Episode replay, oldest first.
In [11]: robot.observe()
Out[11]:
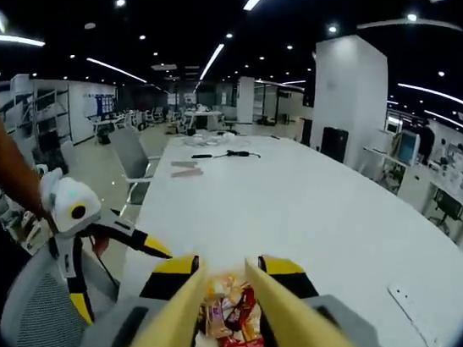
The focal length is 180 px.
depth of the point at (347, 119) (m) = 2.27
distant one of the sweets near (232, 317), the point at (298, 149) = point at (298, 149)
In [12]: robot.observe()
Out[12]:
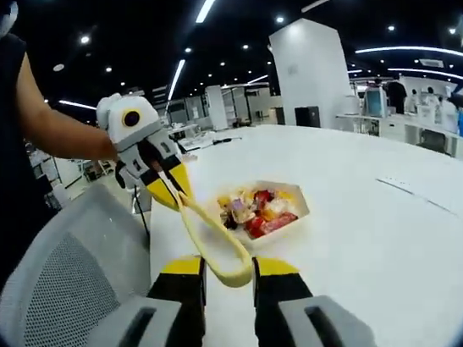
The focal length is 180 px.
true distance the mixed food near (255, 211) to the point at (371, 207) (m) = 0.25
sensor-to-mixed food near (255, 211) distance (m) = 0.33
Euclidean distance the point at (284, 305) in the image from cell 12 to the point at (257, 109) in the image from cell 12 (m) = 5.98
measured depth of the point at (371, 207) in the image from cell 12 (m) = 0.28
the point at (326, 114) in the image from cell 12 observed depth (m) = 2.52
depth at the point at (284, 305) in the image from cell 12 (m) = 0.06
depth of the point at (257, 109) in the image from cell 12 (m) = 5.57
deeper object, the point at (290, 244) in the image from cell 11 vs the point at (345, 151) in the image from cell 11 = point at (345, 151) in the image from cell 11
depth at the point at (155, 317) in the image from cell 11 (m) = 0.04
